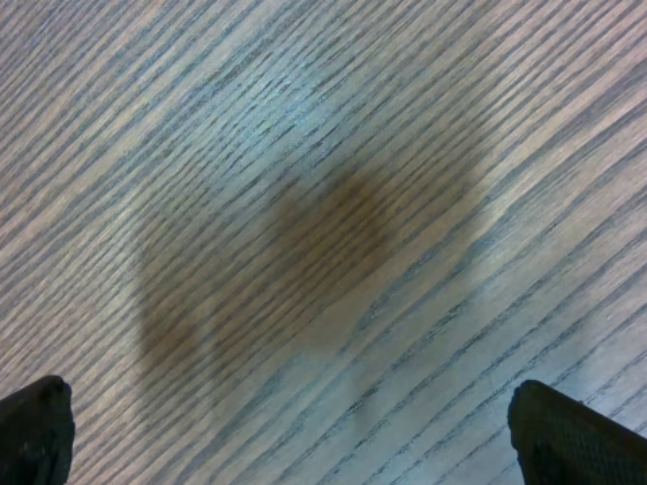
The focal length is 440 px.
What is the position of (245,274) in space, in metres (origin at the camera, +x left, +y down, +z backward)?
(0.026, 0.011, -0.146)

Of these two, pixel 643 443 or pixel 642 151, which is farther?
pixel 642 151

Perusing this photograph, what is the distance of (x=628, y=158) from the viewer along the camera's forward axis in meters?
0.137

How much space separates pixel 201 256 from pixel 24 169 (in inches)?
2.65

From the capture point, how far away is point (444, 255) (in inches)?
5.63

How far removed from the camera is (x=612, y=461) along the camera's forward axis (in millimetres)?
68

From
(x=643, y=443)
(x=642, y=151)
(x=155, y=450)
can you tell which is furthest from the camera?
(x=155, y=450)

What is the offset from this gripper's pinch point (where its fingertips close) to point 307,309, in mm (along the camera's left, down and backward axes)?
(0, -12, -53)

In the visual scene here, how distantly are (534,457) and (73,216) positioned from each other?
148 mm

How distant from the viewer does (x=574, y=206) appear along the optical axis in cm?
14.0

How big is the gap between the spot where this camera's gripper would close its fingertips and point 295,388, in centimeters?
5.9

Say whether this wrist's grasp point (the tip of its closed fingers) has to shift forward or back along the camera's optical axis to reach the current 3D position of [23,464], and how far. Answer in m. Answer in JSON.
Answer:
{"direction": "back", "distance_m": 0.018}

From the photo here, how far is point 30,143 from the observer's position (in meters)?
0.141

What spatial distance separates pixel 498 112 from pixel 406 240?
48 mm

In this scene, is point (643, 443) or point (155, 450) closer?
point (643, 443)

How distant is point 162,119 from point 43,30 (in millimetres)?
48

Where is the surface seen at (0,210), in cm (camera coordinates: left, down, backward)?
(11.2, -1.1, -14.5)

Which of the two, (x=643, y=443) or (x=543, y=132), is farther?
(x=543, y=132)

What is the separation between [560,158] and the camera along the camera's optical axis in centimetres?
13.8

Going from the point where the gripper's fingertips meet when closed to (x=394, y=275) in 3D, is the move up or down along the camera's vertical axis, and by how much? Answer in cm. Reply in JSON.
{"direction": "up", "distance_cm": 2.4}

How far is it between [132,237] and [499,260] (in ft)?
0.398

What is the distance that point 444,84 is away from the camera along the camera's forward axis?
0.135 meters

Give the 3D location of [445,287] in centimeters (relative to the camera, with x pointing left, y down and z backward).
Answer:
(-4.0, 1.5, -14.5)

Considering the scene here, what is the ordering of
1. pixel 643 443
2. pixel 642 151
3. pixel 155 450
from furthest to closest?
1. pixel 155 450
2. pixel 642 151
3. pixel 643 443

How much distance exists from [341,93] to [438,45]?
3.2cm

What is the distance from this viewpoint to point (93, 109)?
0.456 feet

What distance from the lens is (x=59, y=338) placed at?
0.152 m
